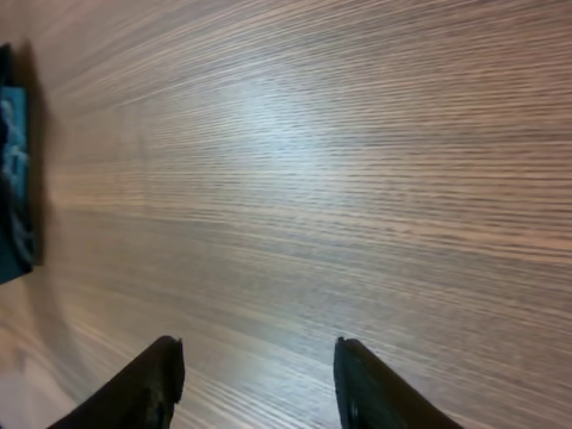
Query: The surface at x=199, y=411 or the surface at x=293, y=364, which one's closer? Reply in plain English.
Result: The surface at x=293, y=364 is closer.
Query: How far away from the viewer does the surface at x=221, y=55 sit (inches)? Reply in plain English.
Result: I'd say 10.8 in.
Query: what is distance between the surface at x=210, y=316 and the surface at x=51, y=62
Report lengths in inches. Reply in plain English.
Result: About 13.9 in.
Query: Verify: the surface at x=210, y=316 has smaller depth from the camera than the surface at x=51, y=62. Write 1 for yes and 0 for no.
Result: 1
